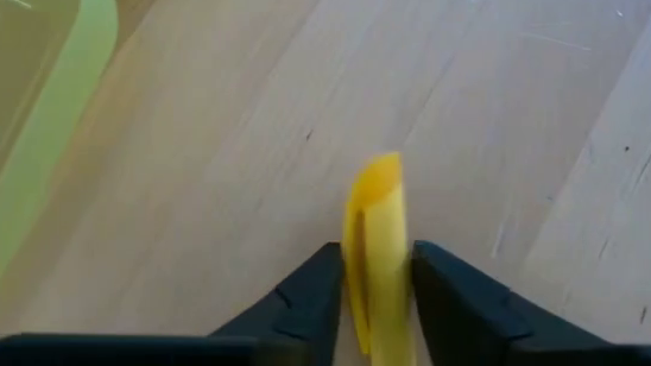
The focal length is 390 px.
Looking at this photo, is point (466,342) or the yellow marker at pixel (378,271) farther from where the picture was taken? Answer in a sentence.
Of point (466,342) and the yellow marker at pixel (378,271), the more distant from the viewpoint is the yellow marker at pixel (378,271).
